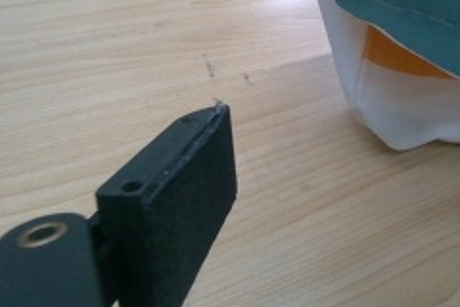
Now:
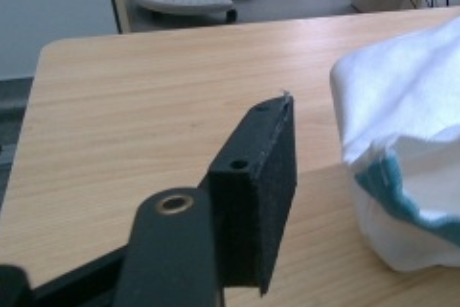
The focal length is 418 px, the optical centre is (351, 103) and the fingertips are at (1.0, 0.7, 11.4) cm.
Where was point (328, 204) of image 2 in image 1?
[314, 93]
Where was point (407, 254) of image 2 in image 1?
[405, 132]
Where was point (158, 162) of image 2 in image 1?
[118, 61]
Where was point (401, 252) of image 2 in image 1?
[400, 131]
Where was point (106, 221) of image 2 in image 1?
[62, 120]
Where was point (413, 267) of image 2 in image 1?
[412, 145]
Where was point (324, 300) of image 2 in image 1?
[314, 185]
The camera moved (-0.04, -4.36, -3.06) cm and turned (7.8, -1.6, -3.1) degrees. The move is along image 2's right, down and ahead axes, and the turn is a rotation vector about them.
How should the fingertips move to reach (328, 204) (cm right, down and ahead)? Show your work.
Match in image 1: (314, 93)
Lens distortion: small
With the camera's turn undone = (314, 93) rotated by (-7.8, 1.6, 3.1) degrees = (325, 148)
Disparity in y = 148 − 204 = -56 px
Pixels from centre = 148 − 103 = 45 px
Depth = (focal length × move down − pixels from centre × move ahead) / disparity = (418 × (-4.36) − 45 × (-3.06)) / (-56) = (-1822.48 − (-137.7)) / (-56) = -1684.78 / (-56) = 30.1 cm
Right of the camera = (x − centre x) × depth / focal length = (328 − 351) × 30.1 / 418 = -1.7 cm
Down from the camera = (y − centre y) × depth / focal length = (204 − 103) × 30.1 / 418 = 7.3 cm
Offset = (right, down, depth) − fingertips = (-1.7, 7.3, 30.1) − (1.0, 0.7, 11.4) = (-2.7, 6.6, 18.7) cm
Between the fingers? no
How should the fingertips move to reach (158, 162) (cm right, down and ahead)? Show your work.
Match in image 1: (118, 61)
Lens distortion: small
With the camera's turn undone = (118, 61) rotated by (-7.8, 1.6, 3.1) degrees = (135, 106)
Disparity in y = 106 − 162 = -56 px
Pixels from centre = 106 − 103 = 3 px
Depth = (focal length × move down − pixels from centre × move ahead) / disparity = (418 × (-4.36) − 3 × (-3.06)) / (-56) = (-1822.48 − (-9.18)) / (-56) = -1813.3 / (-56) = 32.4 cm
Right of the camera = (x − centre x) × depth / focal length = (158 − 351) × 32.4 / 418 = -15.0 cm
Down from the camera = (y − centre y) × depth / focal length = (162 − 103) × 32.4 / 418 = 4.6 cm
Offset = (right, down, depth) − fingertips = (-15.0, 4.6, 32.4) − (1.0, 0.7, 11.4) = (-16.0, 3.9, 21.0) cm
Between the fingers? no
